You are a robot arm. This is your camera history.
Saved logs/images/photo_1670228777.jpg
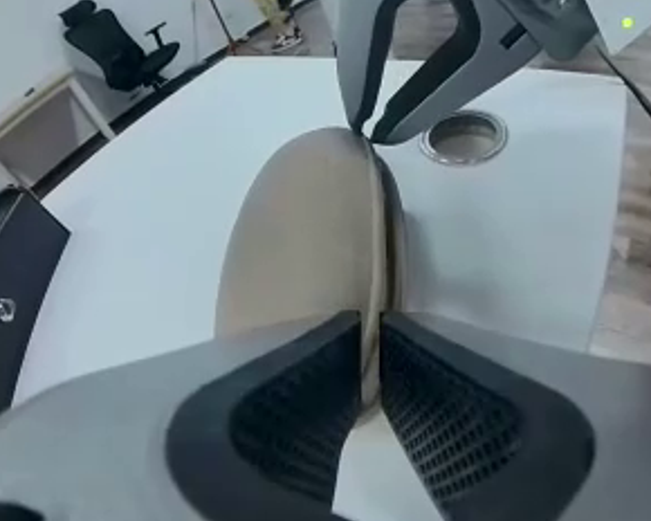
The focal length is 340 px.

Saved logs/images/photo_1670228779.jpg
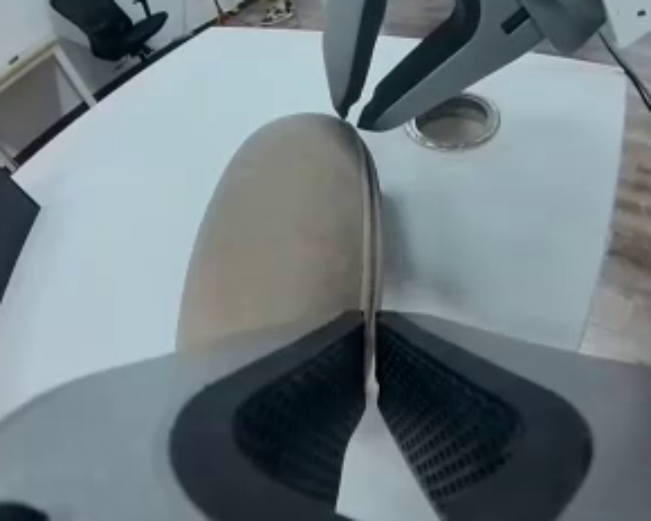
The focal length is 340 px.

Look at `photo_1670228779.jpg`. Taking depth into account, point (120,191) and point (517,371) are 317 millimetres apart.
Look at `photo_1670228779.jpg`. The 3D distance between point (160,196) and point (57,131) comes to 3290 millimetres.
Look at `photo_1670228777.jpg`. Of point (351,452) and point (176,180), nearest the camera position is point (351,452).
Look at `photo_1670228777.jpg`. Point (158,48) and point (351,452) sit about 3239 millimetres from each other.
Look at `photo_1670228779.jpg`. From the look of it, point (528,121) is 182 millimetres from the camera.
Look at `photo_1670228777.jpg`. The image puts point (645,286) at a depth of 771 millimetres.
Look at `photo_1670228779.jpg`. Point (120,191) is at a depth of 282 millimetres.
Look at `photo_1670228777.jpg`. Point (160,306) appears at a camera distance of 241 millimetres.
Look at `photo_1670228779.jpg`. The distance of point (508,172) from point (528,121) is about 47 millimetres.
